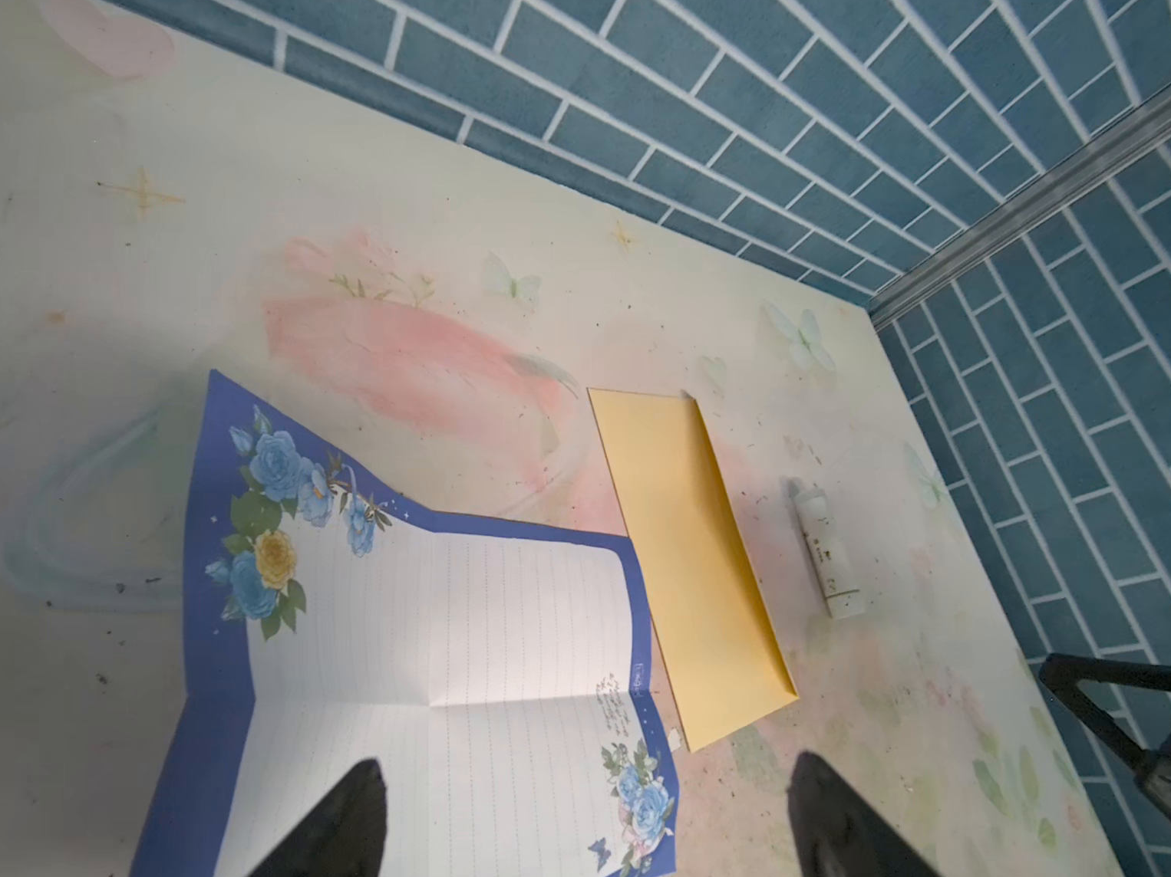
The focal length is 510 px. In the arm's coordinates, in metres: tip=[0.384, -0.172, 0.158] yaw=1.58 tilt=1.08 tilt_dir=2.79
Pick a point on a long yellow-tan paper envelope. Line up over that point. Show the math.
Long yellow-tan paper envelope: at (719, 643)
Going straight down, the gripper lands at: (368, 785)
Error right in the picture ≈ 0.205 m
Error up in the picture ≈ 0.072 m
Picture right, in the arm's axes = (cos(yaw), sin(yaw)) = (cos(1.58), sin(1.58)) = (-0.009, 1.000)
Picture up, in the arm's axes = (-sin(yaw), cos(yaw)) = (-1.000, -0.009)
Move = error right × picture right + error up × picture up = 0.205 × (-0.009, 1.000) + 0.072 × (-1.000, -0.009) = (-0.074, 0.204) m
Goal = tip + move = (0.384, -0.172) + (-0.074, 0.204) = (0.310, 0.032) m
Distance to move = √((-0.074)² + 0.204²) = 0.217 m
Lined up to begin with (within 0.02 m)? 0.217 ≥ 0.02, so no
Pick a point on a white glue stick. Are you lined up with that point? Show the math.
White glue stick: at (816, 519)
Going straight down, the gripper lands at: (368, 785)
Error right in the picture ≈ 0.316 m
Error up in the picture ≈ 0.173 m
Picture right, in the arm's axes = (cos(yaw), sin(yaw)) = (cos(1.58), sin(1.58)) = (-0.009, 1.000)
Picture up, in the arm's axes = (-sin(yaw), cos(yaw)) = (-1.000, -0.009)
Move = error right × picture right + error up × picture up = 0.316 × (-0.009, 1.000) + 0.173 × (-1.000, -0.009) = (-0.176, 0.314) m
Goal = tip + move = (0.384, -0.172) + (-0.176, 0.314) = (0.208, 0.142) m
Distance to move = √((-0.176)² + 0.314²) = 0.360 m
Lined up (within 0.02 m)? 0.360 ≥ 0.02, so no
